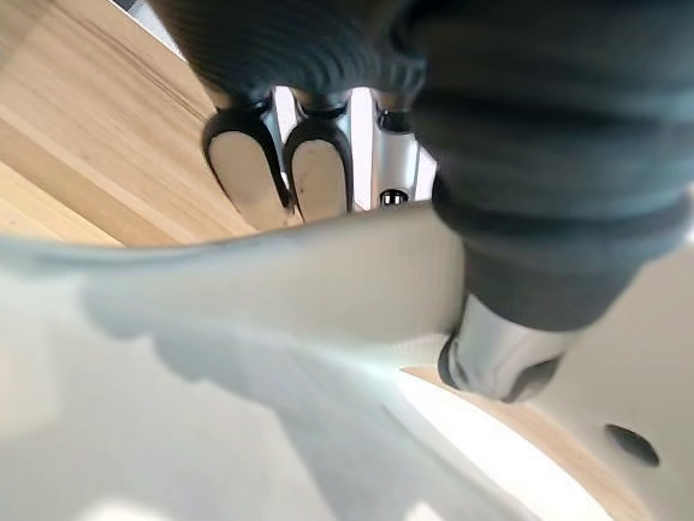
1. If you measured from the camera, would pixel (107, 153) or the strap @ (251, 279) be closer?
The strap @ (251, 279).
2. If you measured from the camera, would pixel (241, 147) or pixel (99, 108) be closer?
Pixel (241, 147).
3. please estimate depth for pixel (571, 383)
0.081 m.
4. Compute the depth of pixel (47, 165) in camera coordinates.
0.145 m.
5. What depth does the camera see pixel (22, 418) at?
0.112 m.
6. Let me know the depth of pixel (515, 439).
0.155 m.
